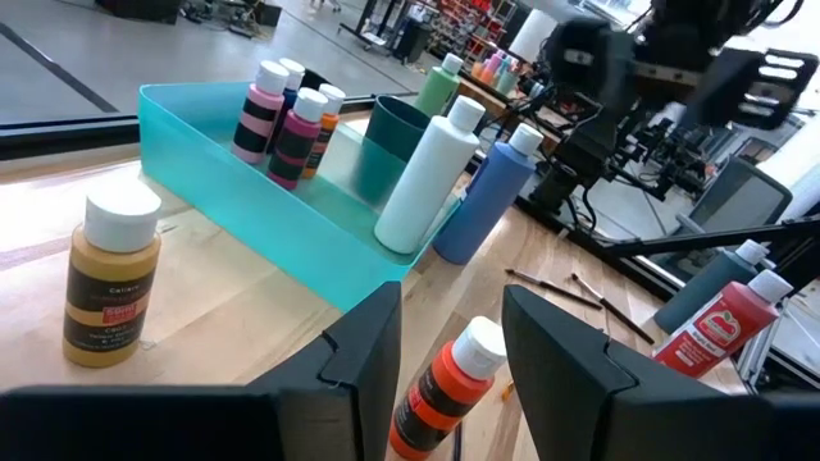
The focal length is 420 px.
Determine the vertical component, in the gripper camera image, of the small orange bottle at pixel <447, 386>'s offset from the gripper's pointing line. Answer in a sentence. -> In the wrist camera image, the vertical offset of the small orange bottle at pixel <447, 386> from the gripper's pointing line is 0.102 m down.
distance gripper fingertips→the tall white bottle at pixel <423, 181>? Answer in a sentence. -> Right now, the tall white bottle at pixel <423, 181> is 0.291 m from the gripper tips.
Please estimate how far the ochre bottle at pixel <113, 274> lies ahead of the gripper tips along its pointing axis. Answer in a sentence. -> Counting only the direction the gripper points, the ochre bottle at pixel <113, 274> is ahead of the jaw tips by 0.074 m.
Should you shift left or right to be lined up with the ochre bottle at pixel <113, 274>? Answer in a sentence. -> With the gripper as reference, the ochre bottle at pixel <113, 274> sits to the left.
how far forward along the gripper's axis is the small orange bottle at pixel <447, 386> relative to the finger tips
Answer in a sentence. -> The gripper's remaining advance to be level with the small orange bottle at pixel <447, 386> is 0.091 m.
